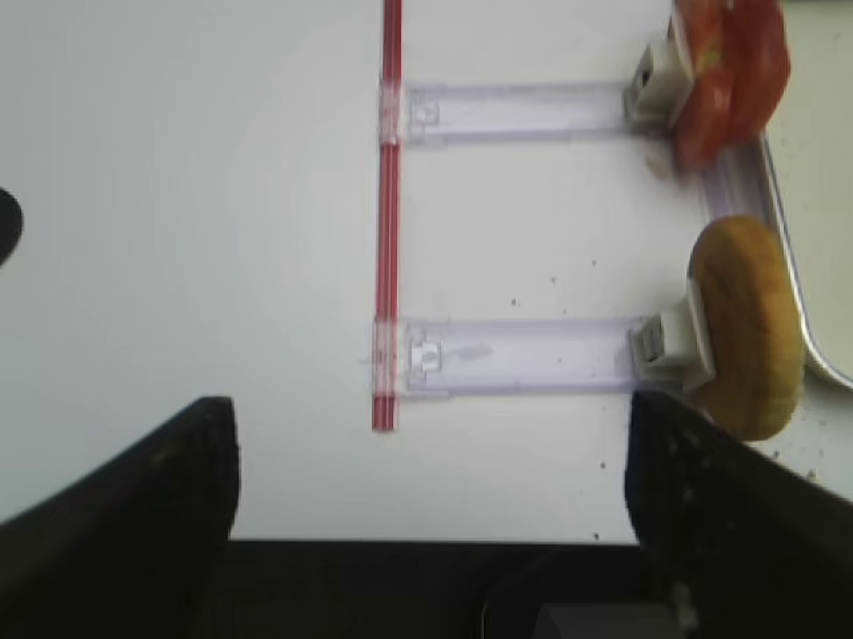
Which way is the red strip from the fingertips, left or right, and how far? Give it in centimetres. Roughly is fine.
2 cm to the left
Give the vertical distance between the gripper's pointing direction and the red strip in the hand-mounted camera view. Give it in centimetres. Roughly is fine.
7 cm up
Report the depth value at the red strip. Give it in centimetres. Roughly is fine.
38 cm
